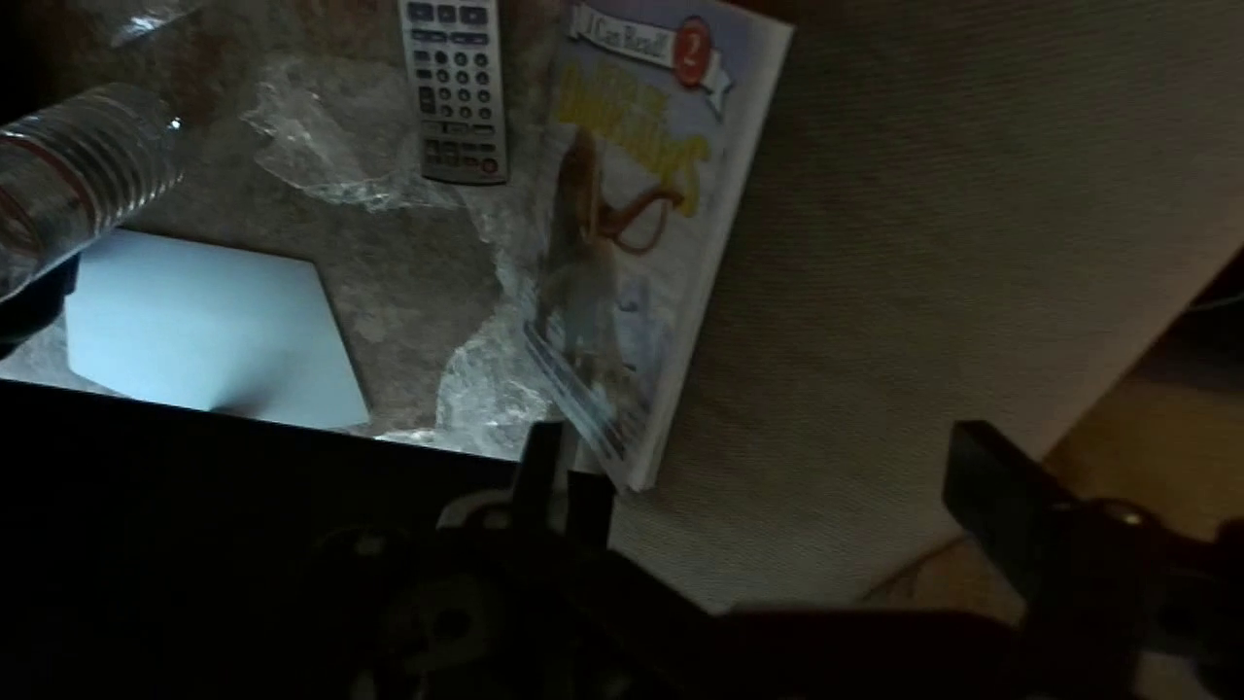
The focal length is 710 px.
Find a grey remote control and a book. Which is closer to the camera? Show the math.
Grey remote control: at (457, 97), depth ≈ 39.1 cm
Book: at (641, 233), depth ≈ 32.7 cm
Compare the depths: 32.7 < 39.1
Closer to the camera: book
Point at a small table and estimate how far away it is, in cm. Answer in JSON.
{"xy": [418, 258], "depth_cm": 46.4}
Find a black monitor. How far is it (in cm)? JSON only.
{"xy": [194, 544], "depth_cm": 36.8}
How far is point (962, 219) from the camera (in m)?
0.265
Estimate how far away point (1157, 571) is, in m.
0.098
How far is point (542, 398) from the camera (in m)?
0.505
